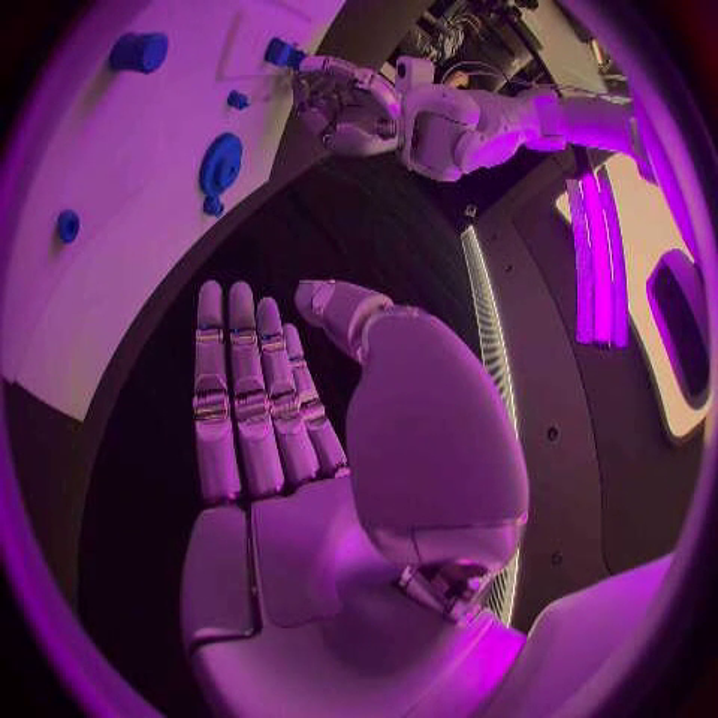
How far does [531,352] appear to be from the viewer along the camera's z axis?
1.253 m

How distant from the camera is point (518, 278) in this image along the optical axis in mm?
1511

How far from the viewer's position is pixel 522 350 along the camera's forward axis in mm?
1336

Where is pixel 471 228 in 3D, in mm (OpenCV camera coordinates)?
(1644, -1458, 2327)

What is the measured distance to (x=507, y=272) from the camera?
1.656m

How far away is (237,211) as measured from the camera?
0.266 m

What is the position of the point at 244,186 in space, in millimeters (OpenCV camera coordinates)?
(-162, -202, 230)

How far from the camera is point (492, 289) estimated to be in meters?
1.813

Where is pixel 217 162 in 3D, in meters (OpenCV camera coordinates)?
(-0.134, -0.153, 0.134)

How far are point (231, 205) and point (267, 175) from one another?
9.4 cm

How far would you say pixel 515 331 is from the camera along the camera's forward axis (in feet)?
4.767

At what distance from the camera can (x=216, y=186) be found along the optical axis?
154mm

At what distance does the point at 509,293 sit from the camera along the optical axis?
5.235ft

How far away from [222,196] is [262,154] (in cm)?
8.5
